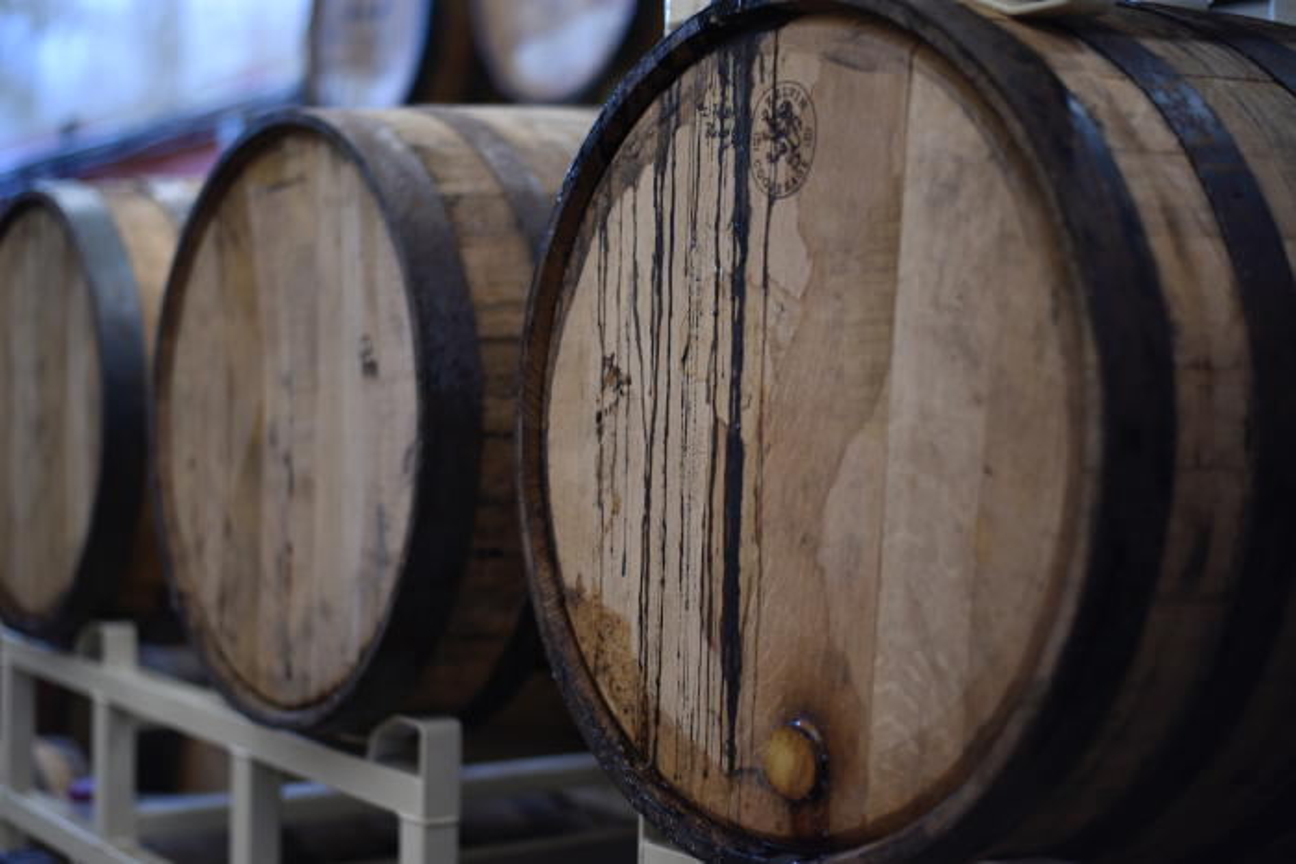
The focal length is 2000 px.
* **the barrel rim at (432, 420) length estimate:** 2ft.
* **the wooden bung plug at (795, 761) z distance from camera:** 4ft.
* **viewer distance to the blurred barrel in background at (358, 413):** 6ft.
